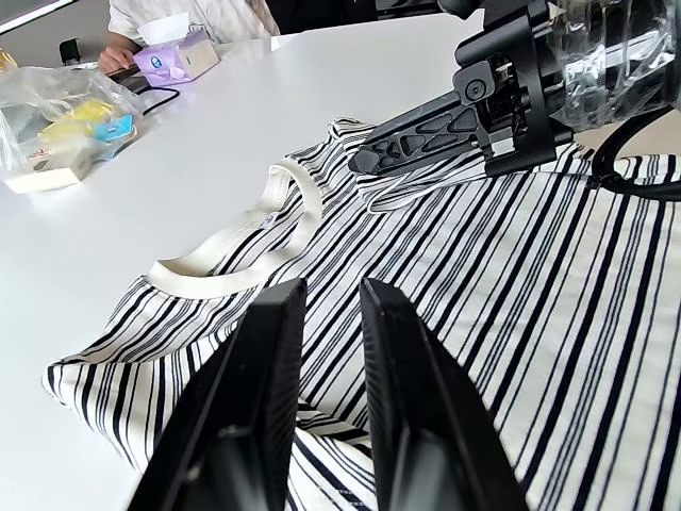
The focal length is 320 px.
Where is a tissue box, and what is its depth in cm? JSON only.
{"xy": [181, 61], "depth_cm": 61.5}
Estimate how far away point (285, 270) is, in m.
0.216
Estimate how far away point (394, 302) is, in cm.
8.0
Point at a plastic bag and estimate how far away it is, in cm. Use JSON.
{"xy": [60, 114], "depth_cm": 45.8}
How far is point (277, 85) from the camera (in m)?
0.493
